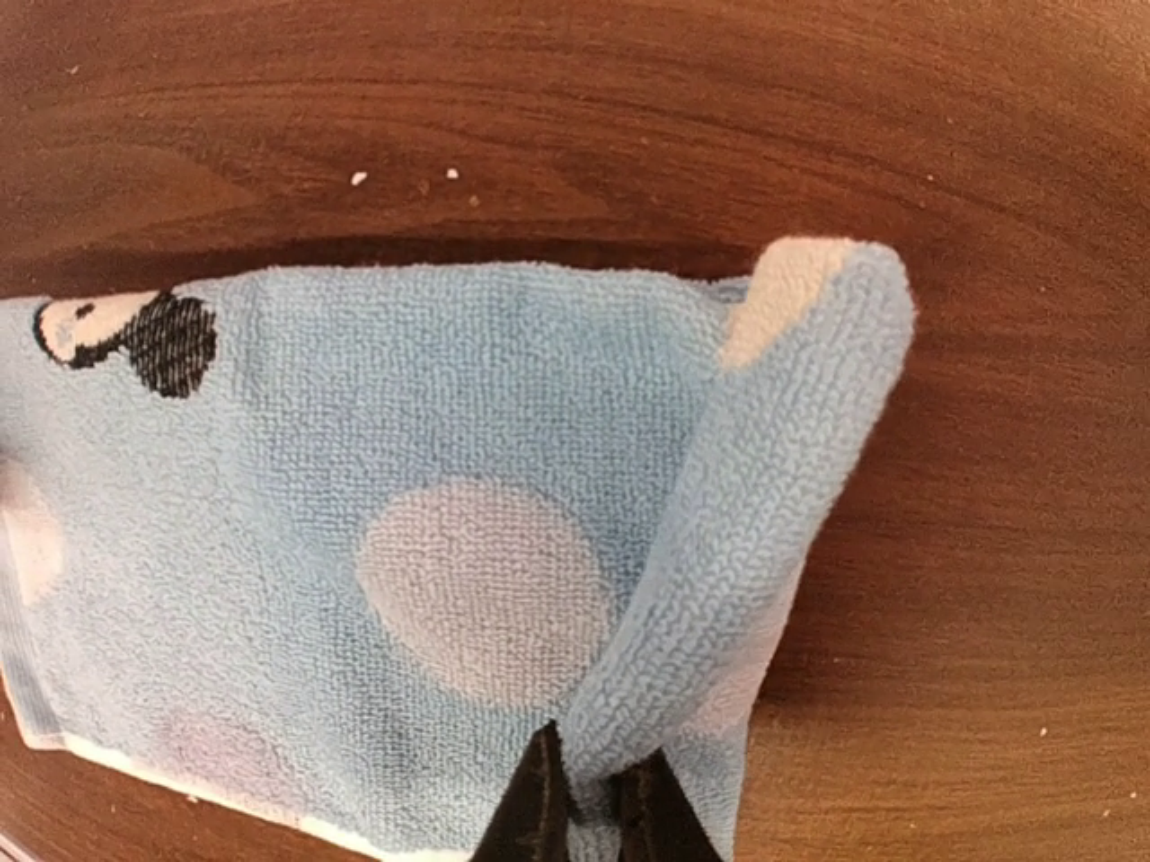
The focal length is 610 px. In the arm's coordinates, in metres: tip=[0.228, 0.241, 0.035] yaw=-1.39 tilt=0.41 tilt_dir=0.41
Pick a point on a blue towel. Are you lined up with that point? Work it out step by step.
Blue towel: at (345, 528)
Where the gripper would land: (593, 753)
Gap right in the image ≈ -0.046 m
Gap up in the image ≈ 0.037 m
Image right, in the arm's axes = (cos(yaw), sin(yaw)) = (cos(-1.39), sin(-1.39)) = (0.180, -0.984)
Image up, in the arm's axes = (-sin(yaw), cos(yaw)) = (0.984, 0.180)
Move = gap right × image right + gap up × image up = -0.046 × (0.180, -0.984) + 0.037 × (0.984, 0.180) = (0.028, 0.052) m
Target = tip + move = (0.228, 0.241) + (0.028, 0.052) = (0.256, 0.293) m
Distance to move = √(0.028² + 0.052²) = 0.059 m
Lined up (within 0.02 m)? 0.059 ≥ 0.02, so no
